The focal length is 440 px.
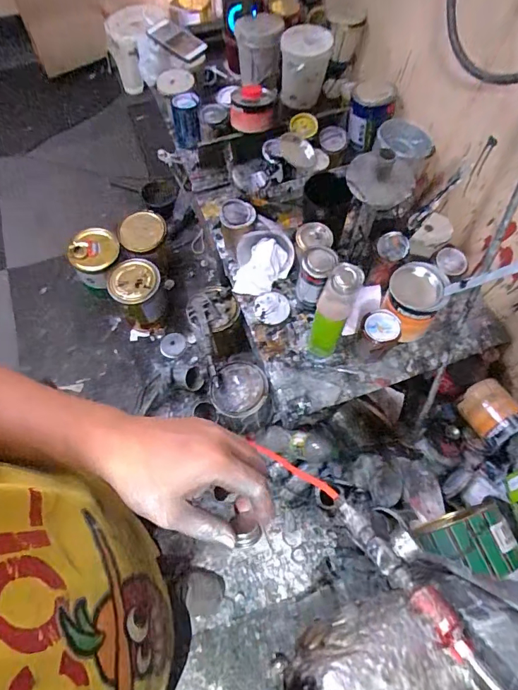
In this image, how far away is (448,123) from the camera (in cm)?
88.7

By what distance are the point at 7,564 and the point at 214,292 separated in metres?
1.122

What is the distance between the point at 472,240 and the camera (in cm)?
94.6

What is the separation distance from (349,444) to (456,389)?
0.303 meters

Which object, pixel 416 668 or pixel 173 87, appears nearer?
pixel 416 668

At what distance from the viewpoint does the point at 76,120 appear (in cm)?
245.4

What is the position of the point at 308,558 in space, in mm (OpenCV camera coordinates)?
(141, 605, 1235)

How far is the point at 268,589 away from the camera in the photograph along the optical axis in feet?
3.958

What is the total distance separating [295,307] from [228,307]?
44.0 centimetres

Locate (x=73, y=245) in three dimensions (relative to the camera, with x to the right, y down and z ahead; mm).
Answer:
(-614, -329, 1444)

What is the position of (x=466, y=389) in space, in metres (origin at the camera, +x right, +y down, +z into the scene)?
(0.469, 0.101, 0.986)

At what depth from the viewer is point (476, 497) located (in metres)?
0.888

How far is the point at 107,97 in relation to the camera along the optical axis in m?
2.242

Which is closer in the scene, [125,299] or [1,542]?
[1,542]

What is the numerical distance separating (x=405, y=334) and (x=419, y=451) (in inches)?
11.14

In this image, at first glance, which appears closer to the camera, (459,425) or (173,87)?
(459,425)

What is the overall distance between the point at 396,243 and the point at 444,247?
0.372 ft

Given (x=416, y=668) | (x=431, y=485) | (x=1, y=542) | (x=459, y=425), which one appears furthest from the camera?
(x=459, y=425)

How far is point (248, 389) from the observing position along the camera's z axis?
1.236 metres

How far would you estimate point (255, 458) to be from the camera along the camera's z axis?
1.203 feet

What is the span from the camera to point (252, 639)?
1.163m

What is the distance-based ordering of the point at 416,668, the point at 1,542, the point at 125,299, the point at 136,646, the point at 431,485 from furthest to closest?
the point at 125,299 → the point at 431,485 → the point at 416,668 → the point at 136,646 → the point at 1,542

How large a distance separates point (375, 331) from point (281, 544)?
771 mm
